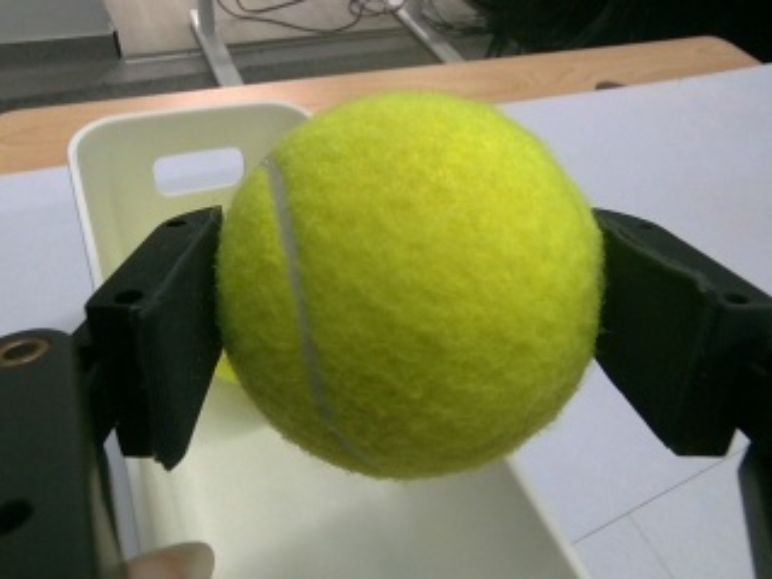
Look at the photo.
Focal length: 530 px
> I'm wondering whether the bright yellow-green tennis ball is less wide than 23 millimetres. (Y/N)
N.
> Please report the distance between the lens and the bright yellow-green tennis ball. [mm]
61 millimetres.
